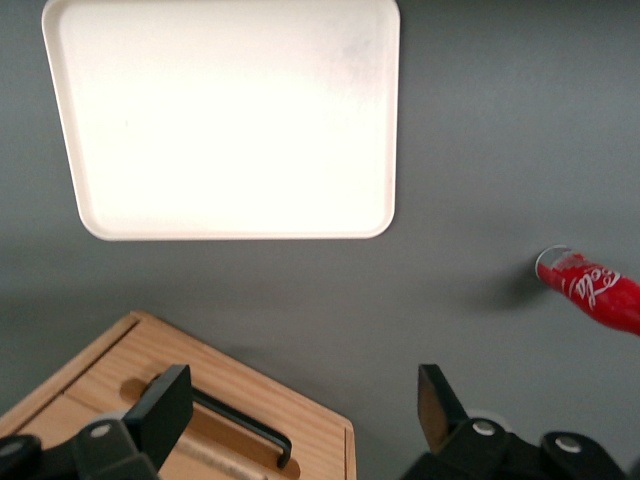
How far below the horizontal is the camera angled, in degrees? 74
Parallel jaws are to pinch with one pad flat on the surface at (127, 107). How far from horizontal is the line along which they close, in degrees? 89
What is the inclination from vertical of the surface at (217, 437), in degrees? 2
